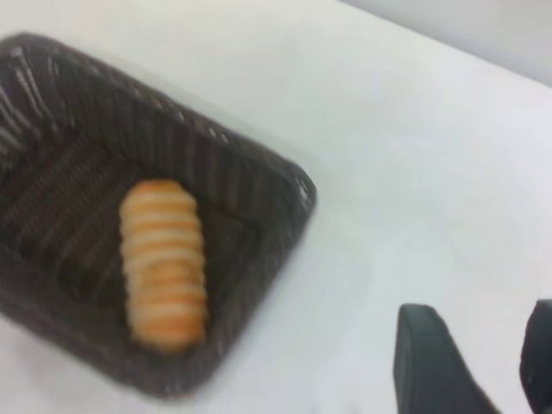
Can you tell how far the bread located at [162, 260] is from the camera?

0.395 metres

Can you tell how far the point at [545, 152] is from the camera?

0.533 metres

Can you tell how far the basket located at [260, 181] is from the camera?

0.412 metres

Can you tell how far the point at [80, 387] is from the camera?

0.417 metres

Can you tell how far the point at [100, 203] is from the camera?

0.472 metres

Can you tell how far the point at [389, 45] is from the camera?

0.576 metres

